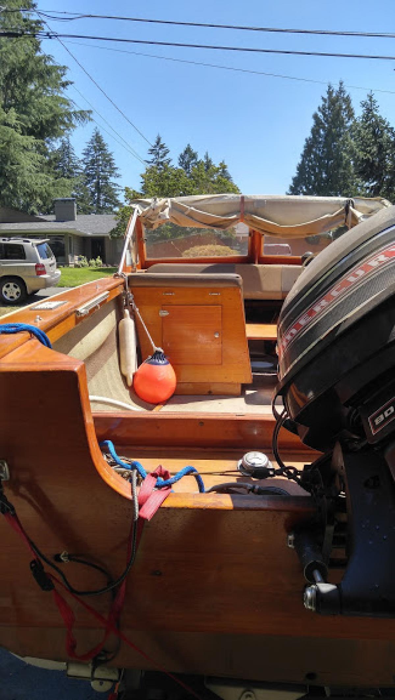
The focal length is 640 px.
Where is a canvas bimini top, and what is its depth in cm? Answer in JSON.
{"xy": [260, 213], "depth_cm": 482.3}
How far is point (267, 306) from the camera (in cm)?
508.9
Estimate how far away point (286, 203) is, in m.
4.799
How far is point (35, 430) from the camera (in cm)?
208.5
